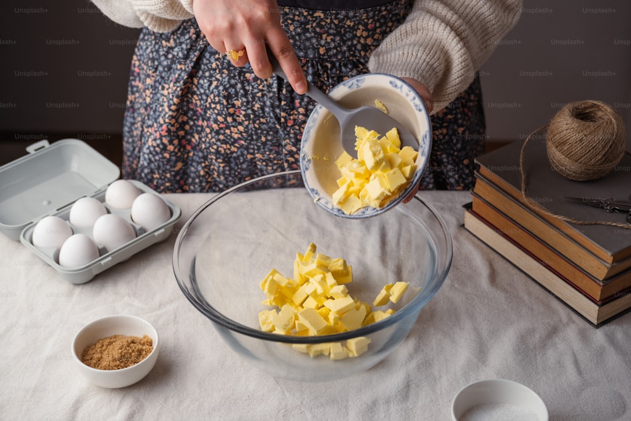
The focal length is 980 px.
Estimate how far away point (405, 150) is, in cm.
94.7
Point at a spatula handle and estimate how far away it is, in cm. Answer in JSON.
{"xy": [310, 89], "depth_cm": 96.5}
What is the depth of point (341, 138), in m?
0.985
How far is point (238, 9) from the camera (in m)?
0.976
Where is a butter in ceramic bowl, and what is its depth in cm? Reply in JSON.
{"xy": [332, 148], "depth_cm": 100.8}
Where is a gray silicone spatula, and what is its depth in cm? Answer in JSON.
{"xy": [353, 117], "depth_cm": 96.5}
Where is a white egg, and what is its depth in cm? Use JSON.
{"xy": [112, 231], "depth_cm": 107.2}
